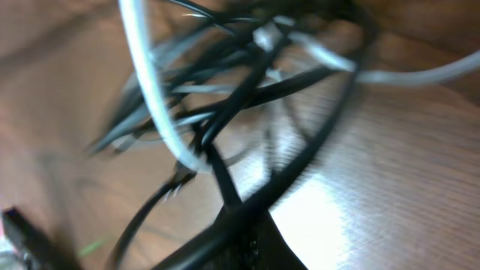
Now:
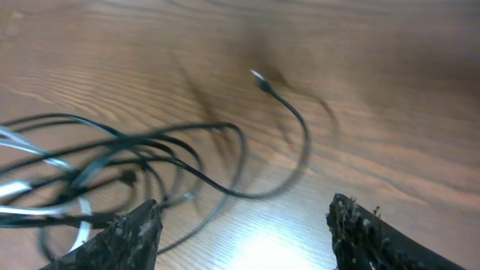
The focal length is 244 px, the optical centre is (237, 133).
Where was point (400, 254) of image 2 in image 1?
on the gripper
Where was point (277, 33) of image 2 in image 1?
out of view
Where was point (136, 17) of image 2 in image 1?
out of view
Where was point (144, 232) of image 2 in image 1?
on the gripper
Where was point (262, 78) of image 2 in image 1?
out of view
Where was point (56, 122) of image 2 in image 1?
out of view
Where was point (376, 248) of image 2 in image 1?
on the gripper
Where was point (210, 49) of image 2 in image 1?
out of view
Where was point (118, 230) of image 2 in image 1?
on the gripper
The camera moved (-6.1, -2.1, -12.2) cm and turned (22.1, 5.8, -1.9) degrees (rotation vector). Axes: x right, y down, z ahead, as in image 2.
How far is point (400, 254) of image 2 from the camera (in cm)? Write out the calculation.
Same point in image 1: it moves with the camera, so can't triangulate
Estimated depth ≈ 6.0 cm
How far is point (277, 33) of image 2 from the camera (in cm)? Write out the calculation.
Same point in image 1: out of view, so can't triangulate
Estimated depth ≈ 33.1 cm
